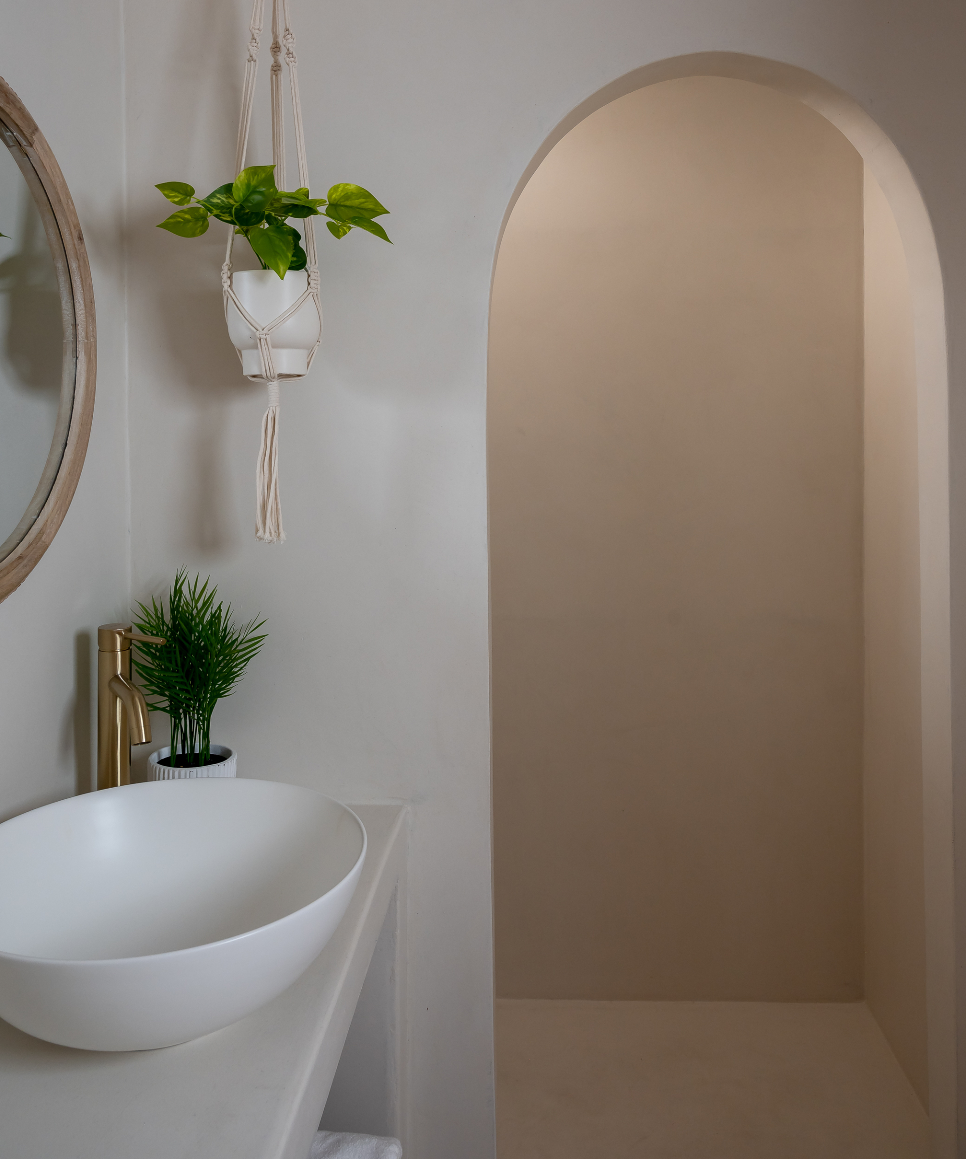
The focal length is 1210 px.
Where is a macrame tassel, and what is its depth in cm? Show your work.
Position in the image: (269, 475)
Edge pixels: (268, 543), (270, 383)
Size in the image = sqrt((270 - 268)^2 + (543 - 383)^2) = 160 px
Actual size: about 22.1 cm
Distance = focal length * actual size / size in the image = 1210 * 22.1 / 160 = 167.1 cm
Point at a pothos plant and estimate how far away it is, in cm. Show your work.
Position in the image: (270, 213)
Edge pixels: (157, 188), (386, 211)
Size in the image = sqrt((386 - 157)^2 + (211 - 188)^2) = 230 px
Actual size: about 30.1 cm
Distance = focal length * actual size / size in the image = 1210 * 30.1 / 230 = 158.4 cm
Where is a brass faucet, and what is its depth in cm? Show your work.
Position in the image: (119, 705)
Edge pixels: (116, 785), (120, 624)
Size in the image = sqrt((120 - 116)^2 + (785 - 624)^2) = 161 px
Actual size: about 21.5 cm
Distance = focal length * actual size / size in the image = 1210 * 21.5 / 161 = 161.6 cm
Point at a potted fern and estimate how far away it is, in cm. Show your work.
Position in the image: (192, 673)
Edge pixels: (190, 775), (195, 576)
Size in the image = sqrt((195 - 190)^2 + (775 - 576)^2) = 199 px
Actual size: about 27.9 cm
Distance = focal length * actual size / size in the image = 1210 * 27.9 / 199 = 169.6 cm
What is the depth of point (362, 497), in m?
1.791
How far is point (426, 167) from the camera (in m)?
1.767
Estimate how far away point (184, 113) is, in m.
1.789
